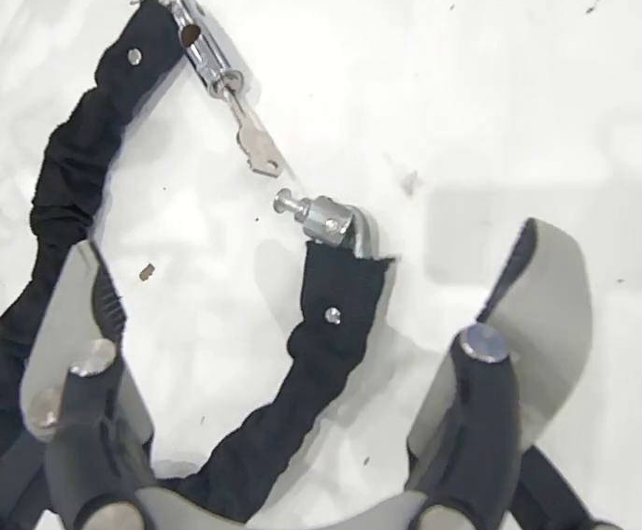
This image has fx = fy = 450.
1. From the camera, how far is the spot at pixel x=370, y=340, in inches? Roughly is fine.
6 in from the camera.
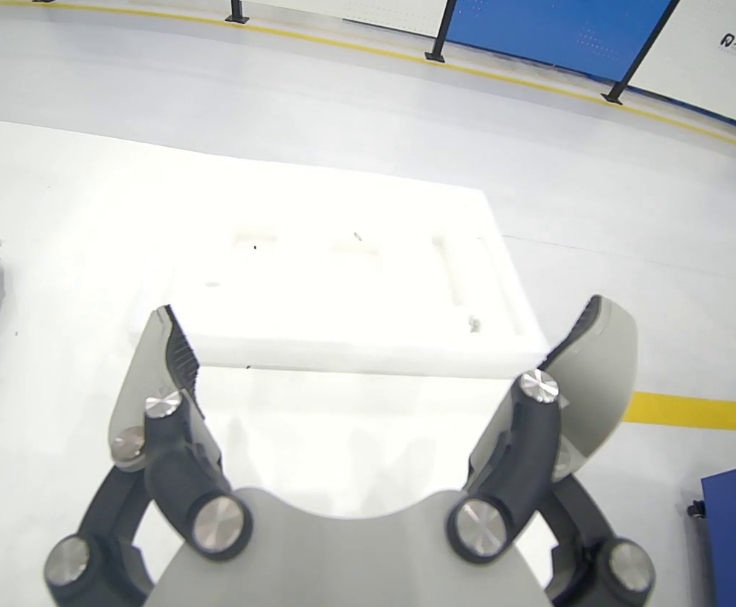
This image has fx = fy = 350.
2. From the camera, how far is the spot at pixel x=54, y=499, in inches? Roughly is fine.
7 in from the camera.
